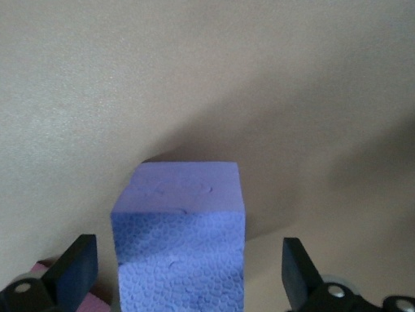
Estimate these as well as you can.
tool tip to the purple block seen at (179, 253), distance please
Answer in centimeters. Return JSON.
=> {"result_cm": 2.7}
